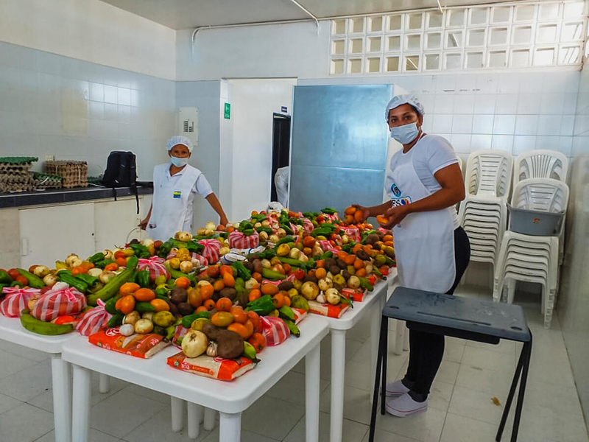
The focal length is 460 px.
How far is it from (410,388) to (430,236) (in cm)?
83

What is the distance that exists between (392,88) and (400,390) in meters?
2.85

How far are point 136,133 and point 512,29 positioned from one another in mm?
4258

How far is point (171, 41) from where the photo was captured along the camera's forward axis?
6.10 meters

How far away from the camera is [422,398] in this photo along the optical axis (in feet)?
7.76

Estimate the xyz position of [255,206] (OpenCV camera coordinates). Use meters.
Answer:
(-0.60, -0.22, 7.22)

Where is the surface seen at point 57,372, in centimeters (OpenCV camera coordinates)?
(-73, 46, 141)

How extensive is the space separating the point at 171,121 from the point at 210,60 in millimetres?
951

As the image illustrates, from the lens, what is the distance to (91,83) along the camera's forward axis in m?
4.98

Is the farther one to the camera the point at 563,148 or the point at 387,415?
the point at 563,148

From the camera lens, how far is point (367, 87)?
4.39m

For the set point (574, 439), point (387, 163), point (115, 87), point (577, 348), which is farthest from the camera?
point (115, 87)

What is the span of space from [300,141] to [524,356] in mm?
3393

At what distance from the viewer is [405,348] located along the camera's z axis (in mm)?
3260

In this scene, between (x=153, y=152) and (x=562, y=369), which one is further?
(x=153, y=152)

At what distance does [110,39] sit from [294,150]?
8.08ft

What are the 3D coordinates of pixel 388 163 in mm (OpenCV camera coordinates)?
(890, -548, 4387)

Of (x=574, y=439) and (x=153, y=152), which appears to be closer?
(x=574, y=439)

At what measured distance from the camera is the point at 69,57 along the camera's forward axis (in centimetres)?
473

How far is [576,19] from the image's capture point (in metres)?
4.25

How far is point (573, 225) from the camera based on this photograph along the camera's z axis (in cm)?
390

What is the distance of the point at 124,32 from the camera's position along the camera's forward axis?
17.5 feet

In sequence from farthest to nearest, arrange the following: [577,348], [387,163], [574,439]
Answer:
1. [387,163]
2. [577,348]
3. [574,439]
